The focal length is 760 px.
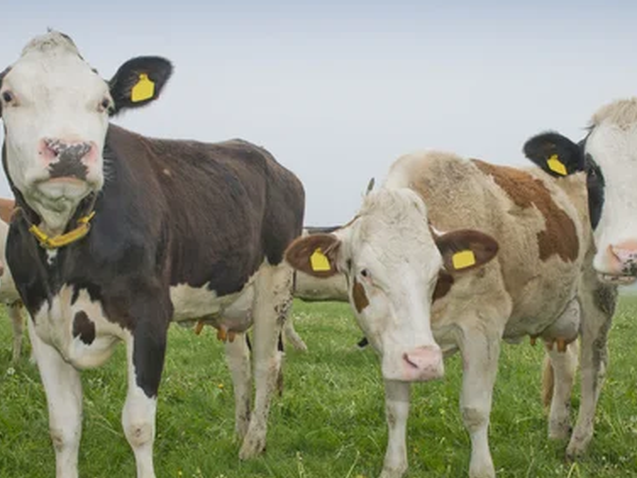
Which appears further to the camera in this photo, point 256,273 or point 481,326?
point 256,273

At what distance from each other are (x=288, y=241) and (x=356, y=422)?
1.93 m

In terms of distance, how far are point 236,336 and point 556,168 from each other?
141 inches

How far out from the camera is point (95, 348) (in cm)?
513

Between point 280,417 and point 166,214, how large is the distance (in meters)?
3.09

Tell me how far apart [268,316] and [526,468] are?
108 inches

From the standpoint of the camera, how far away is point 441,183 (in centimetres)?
636

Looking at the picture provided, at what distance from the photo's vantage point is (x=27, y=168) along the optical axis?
4.39m

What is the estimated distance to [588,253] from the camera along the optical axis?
23.7 ft

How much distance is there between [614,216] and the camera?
496 cm

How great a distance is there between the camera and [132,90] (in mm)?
5474

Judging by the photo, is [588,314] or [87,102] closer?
[87,102]

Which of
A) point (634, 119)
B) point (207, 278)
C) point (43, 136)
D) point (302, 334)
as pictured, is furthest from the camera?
point (302, 334)

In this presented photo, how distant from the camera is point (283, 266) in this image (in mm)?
7511

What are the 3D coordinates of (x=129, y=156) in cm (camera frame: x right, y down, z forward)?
(-138, -60, 569)

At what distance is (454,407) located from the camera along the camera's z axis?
7.75m

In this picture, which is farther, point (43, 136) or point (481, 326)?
point (481, 326)

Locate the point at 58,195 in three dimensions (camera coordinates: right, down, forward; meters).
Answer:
(-1.47, -0.24, 4.40)

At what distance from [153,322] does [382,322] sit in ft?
5.06

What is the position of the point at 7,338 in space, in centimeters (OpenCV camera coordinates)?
(-503, 161, 1254)

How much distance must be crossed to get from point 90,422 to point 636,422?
523 cm

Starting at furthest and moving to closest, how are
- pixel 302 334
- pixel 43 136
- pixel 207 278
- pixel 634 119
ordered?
pixel 302 334
pixel 207 278
pixel 634 119
pixel 43 136

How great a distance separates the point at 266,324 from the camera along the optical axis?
7.31 metres
